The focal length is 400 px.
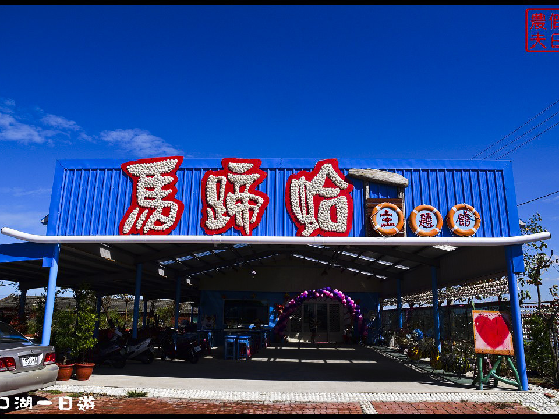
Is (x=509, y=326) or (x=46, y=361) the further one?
(x=509, y=326)

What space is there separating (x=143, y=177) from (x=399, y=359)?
10.9m

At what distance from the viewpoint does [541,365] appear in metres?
9.70

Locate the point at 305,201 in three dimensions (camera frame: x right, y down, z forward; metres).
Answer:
(0.62, -0.18, 9.30)

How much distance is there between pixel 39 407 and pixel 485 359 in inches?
364

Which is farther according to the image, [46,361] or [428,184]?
[428,184]

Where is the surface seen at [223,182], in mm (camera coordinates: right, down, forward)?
(-1324, -644, 9559)

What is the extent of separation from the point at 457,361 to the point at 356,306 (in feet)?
25.0

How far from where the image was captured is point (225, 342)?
14.3m

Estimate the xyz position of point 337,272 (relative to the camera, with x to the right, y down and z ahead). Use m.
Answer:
(3.30, 3.60, 22.85)

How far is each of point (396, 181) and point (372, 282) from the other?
14.5 meters

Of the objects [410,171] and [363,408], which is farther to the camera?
[410,171]

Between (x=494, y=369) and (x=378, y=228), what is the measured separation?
383 centimetres

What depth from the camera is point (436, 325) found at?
13110 millimetres

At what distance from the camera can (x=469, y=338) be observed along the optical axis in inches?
436

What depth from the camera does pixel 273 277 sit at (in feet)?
74.7

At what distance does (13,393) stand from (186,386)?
3.63 meters

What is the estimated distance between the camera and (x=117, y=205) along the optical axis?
9.57m

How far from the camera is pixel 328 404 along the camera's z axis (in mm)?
7314

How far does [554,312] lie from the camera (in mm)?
9551

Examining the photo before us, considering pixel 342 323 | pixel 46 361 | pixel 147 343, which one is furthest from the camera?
pixel 342 323

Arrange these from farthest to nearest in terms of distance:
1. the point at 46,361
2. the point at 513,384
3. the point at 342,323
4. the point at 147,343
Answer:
the point at 342,323 → the point at 147,343 → the point at 513,384 → the point at 46,361

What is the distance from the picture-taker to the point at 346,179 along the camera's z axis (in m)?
9.57
